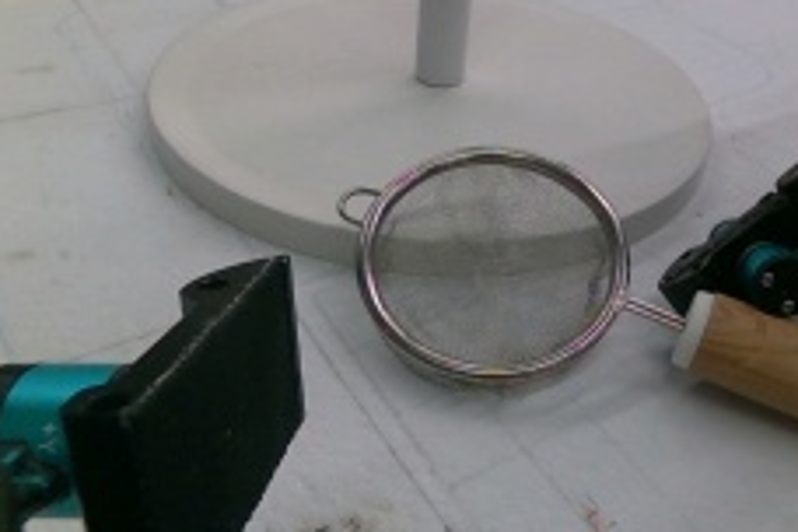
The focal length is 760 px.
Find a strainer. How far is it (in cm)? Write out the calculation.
Pixel: (491, 260)
Opposite edges: (368, 309), (619, 221)
Size in the image = sqrt((619 - 368)^2 + (309 - 221)^2) = 266 px
Actual size: about 7.3 cm
Distance from the camera = focal length * actual size / size in the image = 760 * 7.3 / 266 = 20.9 cm
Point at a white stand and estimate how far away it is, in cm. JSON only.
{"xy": [295, 113], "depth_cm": 26.5}
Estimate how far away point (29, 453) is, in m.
0.069
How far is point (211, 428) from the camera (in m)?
0.074
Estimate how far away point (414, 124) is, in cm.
26.8
